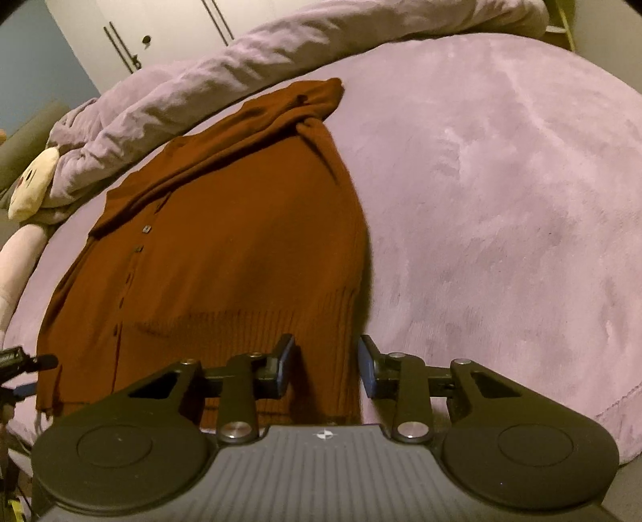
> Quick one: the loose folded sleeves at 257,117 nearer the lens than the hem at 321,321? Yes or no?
No
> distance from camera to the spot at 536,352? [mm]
Roughly 127 mm from the viewpoint.
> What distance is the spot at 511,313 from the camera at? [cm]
14.4 cm, roughly.
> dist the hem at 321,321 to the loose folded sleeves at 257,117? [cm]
It comes to 30.8 cm.
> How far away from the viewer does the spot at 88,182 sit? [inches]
Roughly 25.0 in.
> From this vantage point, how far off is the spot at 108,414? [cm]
Somewhere near 5.1 cm.
